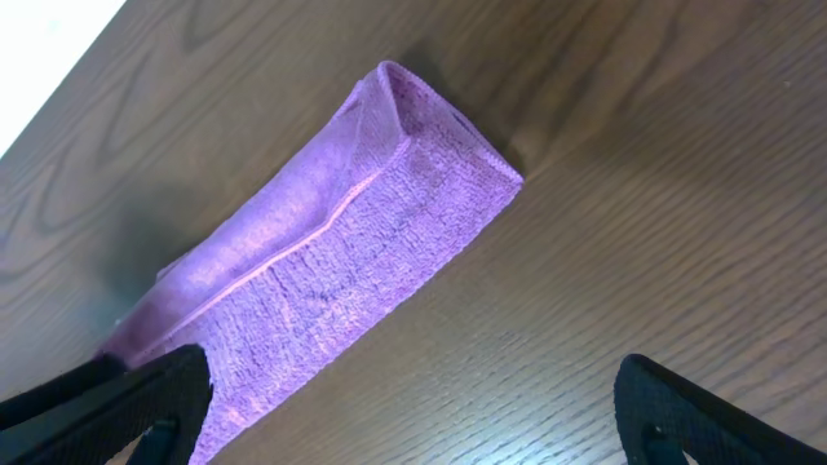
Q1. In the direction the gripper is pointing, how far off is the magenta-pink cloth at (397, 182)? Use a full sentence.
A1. Ignoring sideways offset, the magenta-pink cloth at (397, 182) is ahead of the fingertips along the tool axis by 15.2 cm.

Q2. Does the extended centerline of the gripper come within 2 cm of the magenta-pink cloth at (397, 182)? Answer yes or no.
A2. Yes.

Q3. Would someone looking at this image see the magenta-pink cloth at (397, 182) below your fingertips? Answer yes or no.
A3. No.

